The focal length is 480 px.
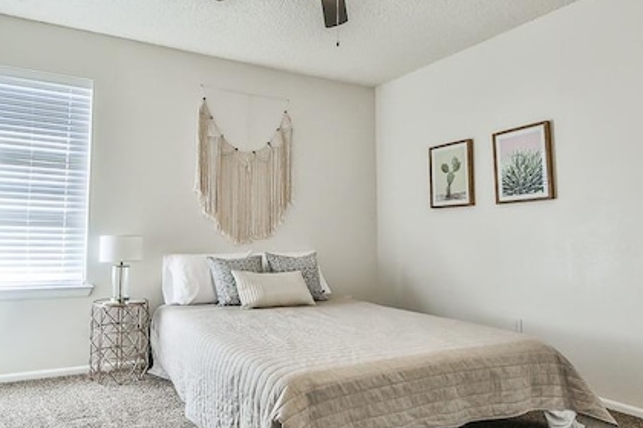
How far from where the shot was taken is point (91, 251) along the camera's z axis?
11.5 ft

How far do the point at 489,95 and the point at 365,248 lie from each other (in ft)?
6.16

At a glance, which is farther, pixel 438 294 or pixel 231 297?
pixel 438 294

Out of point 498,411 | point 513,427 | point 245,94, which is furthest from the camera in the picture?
point 245,94

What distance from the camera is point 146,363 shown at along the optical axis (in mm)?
3573

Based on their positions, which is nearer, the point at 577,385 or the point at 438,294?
the point at 577,385

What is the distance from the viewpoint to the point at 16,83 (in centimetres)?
331

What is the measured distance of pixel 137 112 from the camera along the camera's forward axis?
3.75 meters

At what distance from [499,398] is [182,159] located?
289cm

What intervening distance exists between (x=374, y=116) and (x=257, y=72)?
1380 mm

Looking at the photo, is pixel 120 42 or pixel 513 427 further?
pixel 120 42

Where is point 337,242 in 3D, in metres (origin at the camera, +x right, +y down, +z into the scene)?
(0.14, 0.27, 4.76)

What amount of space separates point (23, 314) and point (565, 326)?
375cm

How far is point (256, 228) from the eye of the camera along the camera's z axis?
4276 millimetres

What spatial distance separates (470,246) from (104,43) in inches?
134

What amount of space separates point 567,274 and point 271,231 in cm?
233

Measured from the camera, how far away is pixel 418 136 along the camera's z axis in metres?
4.57

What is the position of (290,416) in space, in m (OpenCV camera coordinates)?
(-0.12, 0.73, 1.75)

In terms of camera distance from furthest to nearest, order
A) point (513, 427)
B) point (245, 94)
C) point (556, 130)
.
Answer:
point (245, 94) > point (556, 130) > point (513, 427)

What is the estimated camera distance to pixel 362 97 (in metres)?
5.01

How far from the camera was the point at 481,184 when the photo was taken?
398cm

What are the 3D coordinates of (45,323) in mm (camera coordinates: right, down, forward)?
(-2017, 796, 3337)

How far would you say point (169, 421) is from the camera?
104 inches
